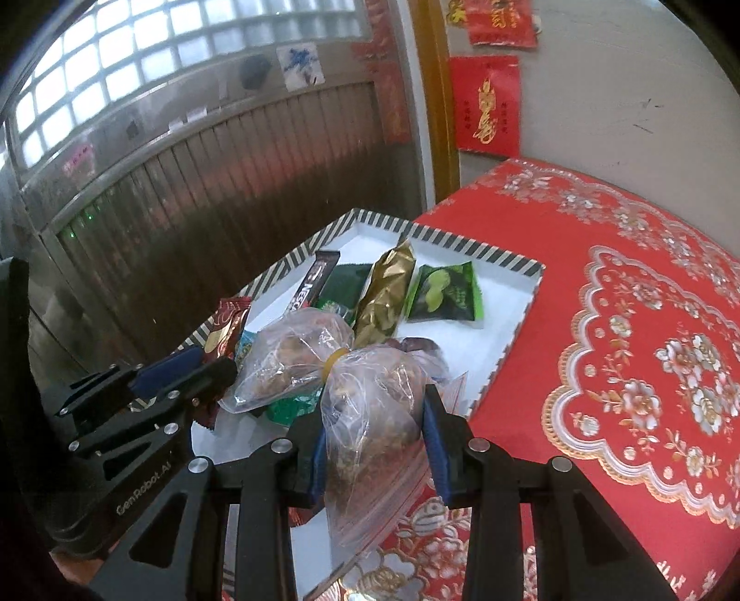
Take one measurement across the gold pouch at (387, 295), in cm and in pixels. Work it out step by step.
True span ≈ 3.3 cm
Edge pixels: (366, 290), (405, 300)
Apparent span = sqrt((405 - 366)^2 + (300 - 290)^2) = 40 px
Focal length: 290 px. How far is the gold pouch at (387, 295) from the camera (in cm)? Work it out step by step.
Distance = focal length * true span / apparent span = 290 * 3.3 / 40 = 23.9 cm
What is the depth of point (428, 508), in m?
0.142
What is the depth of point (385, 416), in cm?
10.0
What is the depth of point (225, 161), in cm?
32.3
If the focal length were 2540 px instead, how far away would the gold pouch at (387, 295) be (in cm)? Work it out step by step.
Distance = focal length * true span / apparent span = 2540 * 3.3 / 40 = 209.6 cm
